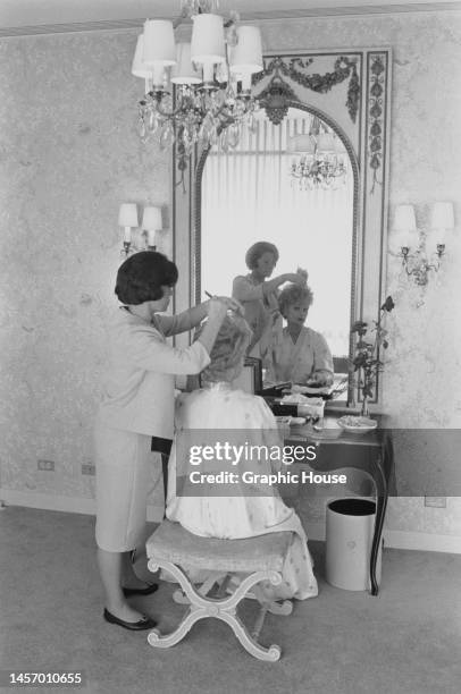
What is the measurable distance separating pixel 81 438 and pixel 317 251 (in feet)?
6.03

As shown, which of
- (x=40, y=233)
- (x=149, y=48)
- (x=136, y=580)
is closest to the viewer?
(x=149, y=48)

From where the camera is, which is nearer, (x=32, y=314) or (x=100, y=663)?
(x=100, y=663)

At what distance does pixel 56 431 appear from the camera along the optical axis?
15.4 feet

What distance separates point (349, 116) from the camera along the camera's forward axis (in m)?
3.94

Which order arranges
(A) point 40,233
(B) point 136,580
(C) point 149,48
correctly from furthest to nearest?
(A) point 40,233
(B) point 136,580
(C) point 149,48

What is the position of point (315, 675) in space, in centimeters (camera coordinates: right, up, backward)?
(32, -123, -289)

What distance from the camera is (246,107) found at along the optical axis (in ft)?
9.39

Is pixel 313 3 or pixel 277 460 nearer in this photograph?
pixel 277 460

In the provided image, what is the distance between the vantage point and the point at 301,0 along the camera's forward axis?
12.5 feet

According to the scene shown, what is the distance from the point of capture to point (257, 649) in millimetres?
2986

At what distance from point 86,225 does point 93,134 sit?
1.68ft

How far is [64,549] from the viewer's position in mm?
4102

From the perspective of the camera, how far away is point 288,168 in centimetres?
400

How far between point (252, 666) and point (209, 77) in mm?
2199

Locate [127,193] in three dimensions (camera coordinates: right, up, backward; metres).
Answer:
(-0.58, 0.87, -4.35)

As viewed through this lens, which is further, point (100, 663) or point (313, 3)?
point (313, 3)

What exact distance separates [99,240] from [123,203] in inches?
10.5

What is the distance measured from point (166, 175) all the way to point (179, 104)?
47.8 inches

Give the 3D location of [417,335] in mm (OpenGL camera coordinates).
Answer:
(980, 63, -4035)

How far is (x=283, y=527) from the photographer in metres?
3.03

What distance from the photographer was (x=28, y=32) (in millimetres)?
4355

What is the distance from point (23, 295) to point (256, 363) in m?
1.57
